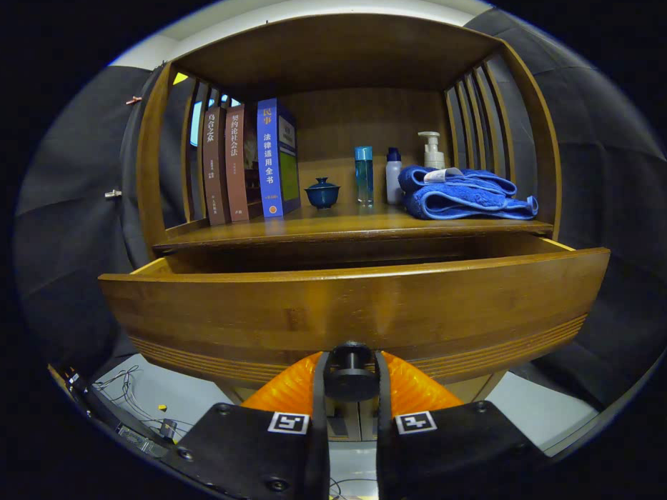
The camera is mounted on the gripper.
Query: I need to know which is nearer the camera, pixel (326, 317) or the pump bottle @ (432, 149).
Result: Pixel (326, 317).
Query: Give me the range from the camera to the small blue lidded cup @ (322, 193). Answer in meters.
Result: 0.442 metres.
Query: How far does the blue-capped bottle @ (363, 173) lie from the point of view of this shot? Answer in meters.
Result: 0.439 metres.
Query: Which one's further back, pixel (312, 176) or the wooden drawer @ (349, 313)?
Result: Pixel (312, 176).
Query: Depth-wise, pixel (547, 221) or pixel (238, 105): which comes first?
Result: Pixel (547, 221).
